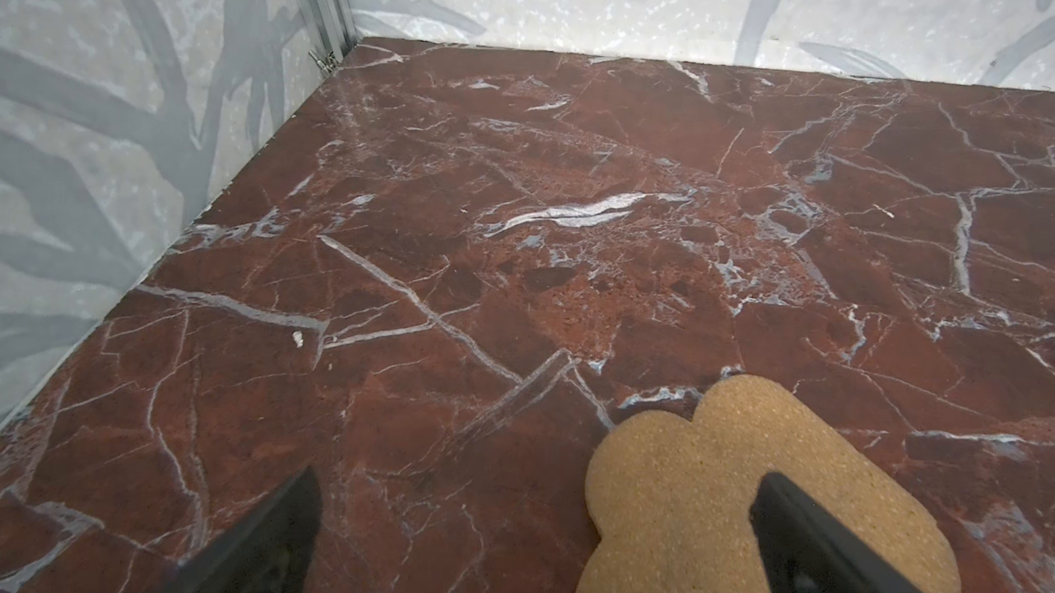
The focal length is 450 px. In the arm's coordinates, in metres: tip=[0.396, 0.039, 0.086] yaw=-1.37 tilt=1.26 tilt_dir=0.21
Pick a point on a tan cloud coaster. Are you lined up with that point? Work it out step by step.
Tan cloud coaster: at (673, 577)
Going straight down, the gripper lands at: (536, 588)
Gap right in the image: about 0.044 m
Gap up in the image: about 0.001 m
Image right, in the arm's axes = (cos(yaw), sin(yaw)) = (cos(-1.37), sin(-1.37)) = (0.199, -0.980)
Image up, in the arm's axes = (-sin(yaw), cos(yaw)) = (0.980, 0.199)
Move = gap right * image right + gap up * image up = 0.044 * (0.199, -0.980) + 0.001 * (0.980, 0.199) = (0.010, -0.043) m
Target = tip + move = (0.396, 0.039) + (0.010, -0.043) = (0.406, -0.004) m
Length of the move = sqrt(0.010^2 + (-0.043)^2) = 0.044 m
Lined up (within 0.02 m)? 0.044 >= 0.02, so no
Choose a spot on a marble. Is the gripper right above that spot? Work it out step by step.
Marble: at (517, 240)
Going straight down, the gripper lands at: (536, 588)
Gap right in the image: about -0.009 m
Gap up in the image: about 0.148 m
Image right, in the arm's axes = (cos(yaw), sin(yaw)) = (cos(-1.37), sin(-1.37)) = (0.199, -0.980)
Image up, in the arm's axes = (-sin(yaw), cos(yaw)) = (0.980, 0.199)
Move = gap right * image right + gap up * image up = -0.009 * (0.199, -0.980) + 0.148 * (0.980, 0.199) = (0.143, 0.038) m
Target = tip + move = (0.396, 0.039) + (0.143, 0.038) = (0.539, 0.077) m
Length of the move = sqrt(0.143^2 + 0.038^2) = 0.148 m
Lined up (within 0.02 m)? 0.148 >= 0.02, so no
